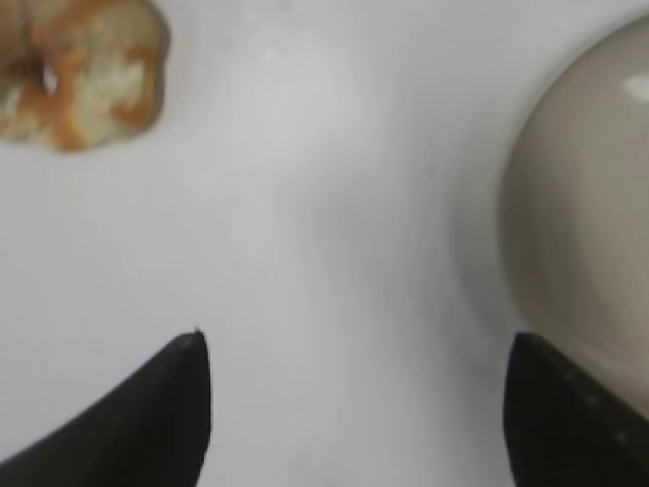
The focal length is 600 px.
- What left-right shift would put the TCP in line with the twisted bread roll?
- Left: 13.6 centimetres.
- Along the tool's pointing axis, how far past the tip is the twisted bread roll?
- 17.8 centimetres.
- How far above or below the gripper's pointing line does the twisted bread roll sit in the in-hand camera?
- Up: 6.3 centimetres.
